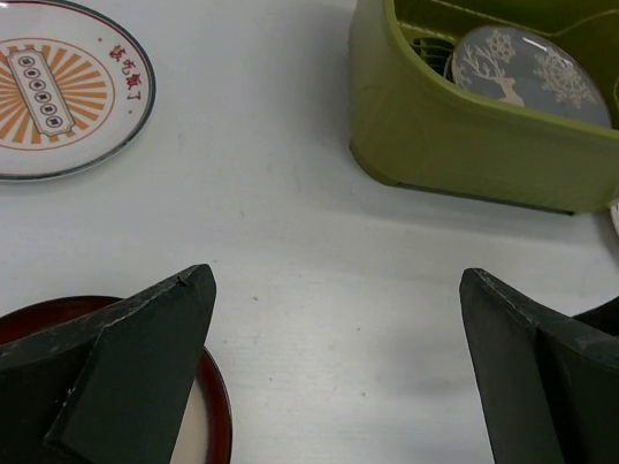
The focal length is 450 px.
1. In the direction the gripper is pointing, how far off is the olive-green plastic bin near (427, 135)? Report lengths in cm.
22.2 cm ahead.
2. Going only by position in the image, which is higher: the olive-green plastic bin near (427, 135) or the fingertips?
The olive-green plastic bin near (427, 135) is higher in the image.
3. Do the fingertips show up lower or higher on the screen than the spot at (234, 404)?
The fingertips are higher in the shot.
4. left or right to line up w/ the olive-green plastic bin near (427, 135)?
Hmm, right.
